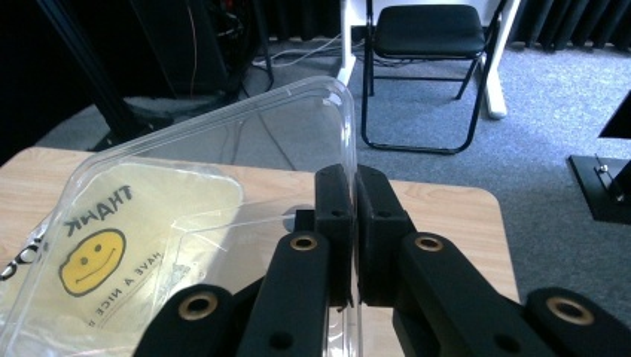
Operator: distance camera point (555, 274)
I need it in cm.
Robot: 94.1 cm.
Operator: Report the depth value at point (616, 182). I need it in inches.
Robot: 42.6 in.
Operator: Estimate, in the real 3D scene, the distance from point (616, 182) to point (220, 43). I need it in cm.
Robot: 169.1 cm.
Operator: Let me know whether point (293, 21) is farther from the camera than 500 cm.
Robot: No.
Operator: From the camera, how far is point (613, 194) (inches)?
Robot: 42.1 in.
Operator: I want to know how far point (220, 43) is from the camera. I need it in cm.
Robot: 156.6 cm.
